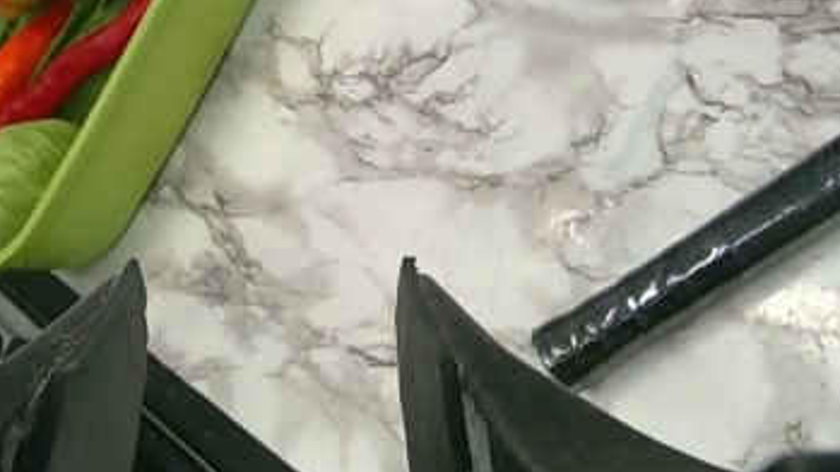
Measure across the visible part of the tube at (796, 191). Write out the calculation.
True size ≈ 2.2 cm
Opposite edges: (785, 172), (818, 225)
Apparent size = √((818 - 785)² + (225 - 172)²) = 62 px
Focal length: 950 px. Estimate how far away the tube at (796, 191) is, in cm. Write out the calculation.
Distance = focal length · true size / apparent size = 950 · 2.2 / 62 = 33.7 cm
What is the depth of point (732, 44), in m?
0.397
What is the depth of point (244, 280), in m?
0.540
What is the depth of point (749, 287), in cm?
36.0
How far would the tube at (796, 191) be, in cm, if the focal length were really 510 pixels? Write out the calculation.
Distance = focal length · true size / apparent size = 510 · 2.2 / 62 = 18.1 cm
